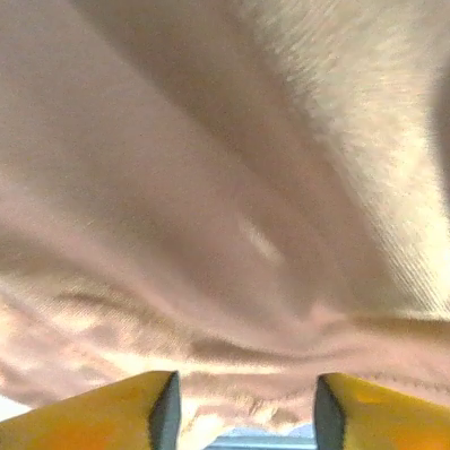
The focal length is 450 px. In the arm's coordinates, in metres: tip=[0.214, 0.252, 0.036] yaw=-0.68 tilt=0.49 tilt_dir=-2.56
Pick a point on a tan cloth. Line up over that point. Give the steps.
Tan cloth: pixel (252, 176)
Going straight down, the gripper lands at: (263, 300)
Gap right in the image ≈ -0.003 m
Gap up in the image ≈ 0.041 m
Image right, in the arm's axes = (cos(yaw), sin(yaw)) = (cos(-0.68), sin(-0.68)) = (0.778, -0.629)
Image up, in the arm's axes = (-sin(yaw), cos(yaw)) = (0.629, 0.778)
Move = gap right × image right + gap up × image up = -0.003 × (0.778, -0.629) + 0.041 × (0.629, 0.778) = (0.023, 0.034) m
Target = tip + move = (0.214, 0.252) + (0.023, 0.034) = (0.237, 0.286) m
Length of the move = √(0.023² + 0.034²) = 0.041 m
Lined up before moving (within 0.02 m)? 0.041 ≥ 0.02, so no
